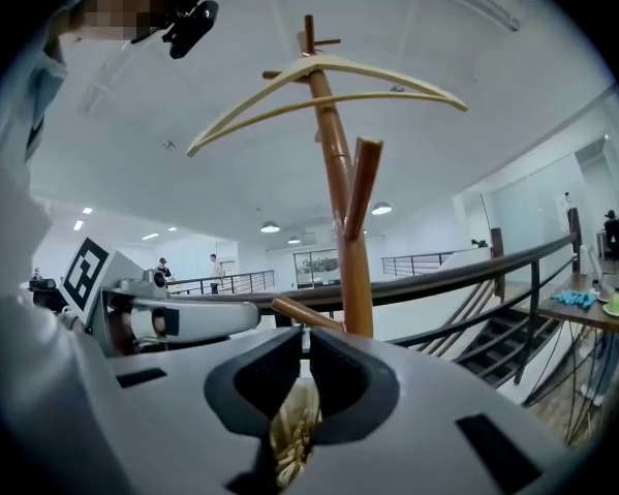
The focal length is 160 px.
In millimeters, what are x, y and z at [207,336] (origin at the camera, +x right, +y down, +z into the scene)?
(-74, 65, 92)

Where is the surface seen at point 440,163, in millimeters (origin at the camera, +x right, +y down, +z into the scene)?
(2725, -1742, 2449)

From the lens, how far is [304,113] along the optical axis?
2142mm

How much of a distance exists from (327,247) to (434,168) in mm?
4367

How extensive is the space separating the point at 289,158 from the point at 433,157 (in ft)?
10.333

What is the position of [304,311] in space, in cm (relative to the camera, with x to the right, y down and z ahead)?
(-0.5, 6.9, 16.1)

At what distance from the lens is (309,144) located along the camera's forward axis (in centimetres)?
284.2

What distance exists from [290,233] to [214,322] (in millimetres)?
5905

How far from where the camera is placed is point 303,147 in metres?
2.903

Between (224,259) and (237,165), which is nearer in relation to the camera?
(237,165)

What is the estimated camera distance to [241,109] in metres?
0.177

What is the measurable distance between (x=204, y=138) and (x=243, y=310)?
0.799 feet

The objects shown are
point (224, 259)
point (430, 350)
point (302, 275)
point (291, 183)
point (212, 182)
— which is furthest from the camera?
point (302, 275)

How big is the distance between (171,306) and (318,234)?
236.98 inches

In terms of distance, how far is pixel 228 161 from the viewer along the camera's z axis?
281.0 cm

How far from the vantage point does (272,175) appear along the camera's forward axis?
3528 mm

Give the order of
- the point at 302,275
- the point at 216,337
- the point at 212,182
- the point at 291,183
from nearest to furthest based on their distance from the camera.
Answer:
the point at 216,337, the point at 212,182, the point at 291,183, the point at 302,275

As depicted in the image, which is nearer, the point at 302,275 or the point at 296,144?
the point at 296,144

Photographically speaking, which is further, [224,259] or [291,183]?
[224,259]

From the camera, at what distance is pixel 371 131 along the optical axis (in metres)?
2.604

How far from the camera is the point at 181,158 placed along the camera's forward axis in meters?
2.277

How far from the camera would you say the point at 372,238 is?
6.111 m

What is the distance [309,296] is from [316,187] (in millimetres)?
4239
